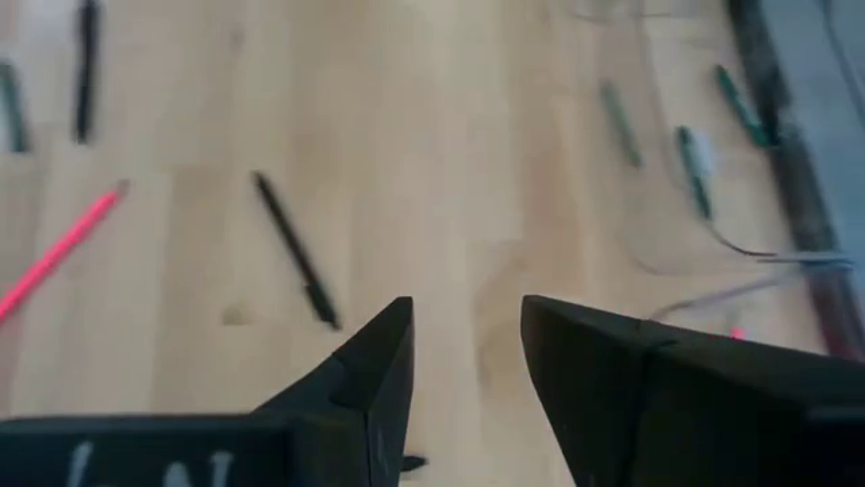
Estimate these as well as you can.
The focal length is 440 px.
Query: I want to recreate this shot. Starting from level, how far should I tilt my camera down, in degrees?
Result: roughly 74°
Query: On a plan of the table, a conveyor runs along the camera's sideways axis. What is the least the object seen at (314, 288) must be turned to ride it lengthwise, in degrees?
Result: roughly 61°
